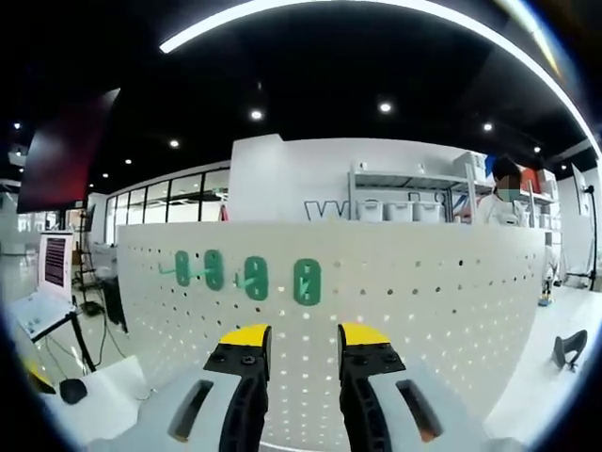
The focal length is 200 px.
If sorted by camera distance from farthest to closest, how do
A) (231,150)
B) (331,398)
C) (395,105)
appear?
(231,150)
(395,105)
(331,398)

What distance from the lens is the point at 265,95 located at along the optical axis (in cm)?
220.0

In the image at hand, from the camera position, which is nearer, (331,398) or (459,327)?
(459,327)

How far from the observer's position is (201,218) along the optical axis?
349.3 centimetres

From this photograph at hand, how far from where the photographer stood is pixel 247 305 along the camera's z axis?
0.191 m

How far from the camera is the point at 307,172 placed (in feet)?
8.731

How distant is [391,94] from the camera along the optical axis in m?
1.935

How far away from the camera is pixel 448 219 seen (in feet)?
7.430

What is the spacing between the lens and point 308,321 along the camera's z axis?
17.9 cm

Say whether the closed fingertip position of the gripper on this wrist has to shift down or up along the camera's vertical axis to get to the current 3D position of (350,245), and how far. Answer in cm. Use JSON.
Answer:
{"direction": "up", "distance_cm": 4.5}

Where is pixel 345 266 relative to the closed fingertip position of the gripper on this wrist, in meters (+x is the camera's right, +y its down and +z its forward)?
(0.026, -0.026, 0.046)

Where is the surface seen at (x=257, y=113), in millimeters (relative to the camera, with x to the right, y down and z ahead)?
(-583, -1495, 2116)

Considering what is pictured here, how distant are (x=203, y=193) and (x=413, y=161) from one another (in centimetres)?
372.8

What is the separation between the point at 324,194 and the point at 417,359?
8.341 ft

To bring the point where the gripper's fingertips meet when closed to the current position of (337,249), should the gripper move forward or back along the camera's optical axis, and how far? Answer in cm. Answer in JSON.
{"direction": "forward", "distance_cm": 4.8}

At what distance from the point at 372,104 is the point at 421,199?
1.487m

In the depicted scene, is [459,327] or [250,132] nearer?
[459,327]

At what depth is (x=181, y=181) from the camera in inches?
144.32

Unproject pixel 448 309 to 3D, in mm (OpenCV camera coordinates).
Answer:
(146, 77, 152)

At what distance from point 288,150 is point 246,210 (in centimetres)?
106.3

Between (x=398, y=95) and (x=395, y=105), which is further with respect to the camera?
(x=395, y=105)

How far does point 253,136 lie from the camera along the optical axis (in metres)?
2.898

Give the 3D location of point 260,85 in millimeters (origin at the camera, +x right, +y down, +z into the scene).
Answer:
(-564, -1903, 1998)

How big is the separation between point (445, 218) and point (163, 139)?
4.976 m

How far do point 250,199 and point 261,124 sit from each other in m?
1.279

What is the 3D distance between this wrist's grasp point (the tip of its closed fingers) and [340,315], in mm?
55

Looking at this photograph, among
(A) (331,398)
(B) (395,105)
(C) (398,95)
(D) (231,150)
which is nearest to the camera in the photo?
(A) (331,398)
